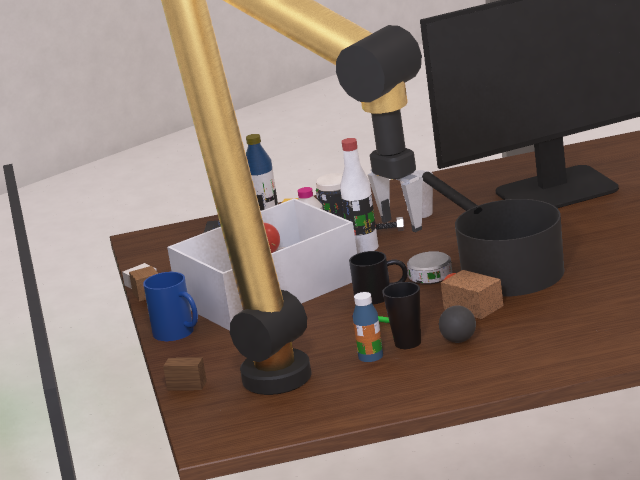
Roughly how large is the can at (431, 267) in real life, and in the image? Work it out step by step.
True size ≈ 8.4 cm
Edges: (408, 271), (451, 264)
Apparent size = √((451 - 408)² + (271 - 264)²) = 44 px
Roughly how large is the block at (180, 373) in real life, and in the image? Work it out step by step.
True size ≈ 7.0 cm
Edges: (165, 374), (204, 373)
Apparent size = √((204 - 165)² + (374 - 373)²) = 39 px
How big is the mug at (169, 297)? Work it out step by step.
True size ≈ 13.3 cm
Edges: (165, 272), (178, 339)
Apparent size = √((178 - 165)² + (339 - 272)²) = 68 px
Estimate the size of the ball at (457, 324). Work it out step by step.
True size ≈ 6.4 cm
Edges: (457, 306), (457, 342)
Apparent size = 342 - 306 = 36 px
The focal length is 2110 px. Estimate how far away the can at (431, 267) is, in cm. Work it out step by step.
Distance from the camera = focal length · true size / apparent size = 2110 · 8.4 / 44 = 402.8 cm
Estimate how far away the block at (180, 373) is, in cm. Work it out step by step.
Distance from the camera = focal length · true size / apparent size = 2110 · 7.0 / 39 = 378.7 cm
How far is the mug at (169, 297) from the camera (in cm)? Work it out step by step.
Distance from the camera = focal length · true size / apparent size = 2110 · 13.3 / 68 = 412.7 cm
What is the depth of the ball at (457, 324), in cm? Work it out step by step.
Distance from the camera = focal length · true size / apparent size = 2110 · 6.4 / 36 = 375.1 cm
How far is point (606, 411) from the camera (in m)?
5.321
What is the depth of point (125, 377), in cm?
587.9
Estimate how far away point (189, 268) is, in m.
4.007
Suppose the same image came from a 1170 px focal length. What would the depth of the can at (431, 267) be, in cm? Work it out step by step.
Distance from the camera = focal length · true size / apparent size = 1170 · 8.4 / 44 = 223.4 cm
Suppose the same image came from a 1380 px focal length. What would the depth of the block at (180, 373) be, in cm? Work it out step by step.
Distance from the camera = focal length · true size / apparent size = 1380 · 7.0 / 39 = 247.7 cm
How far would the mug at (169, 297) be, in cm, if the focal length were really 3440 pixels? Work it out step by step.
Distance from the camera = focal length · true size / apparent size = 3440 · 13.3 / 68 = 672.8 cm
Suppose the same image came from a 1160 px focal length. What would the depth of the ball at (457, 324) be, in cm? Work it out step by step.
Distance from the camera = focal length · true size / apparent size = 1160 · 6.4 / 36 = 206.2 cm
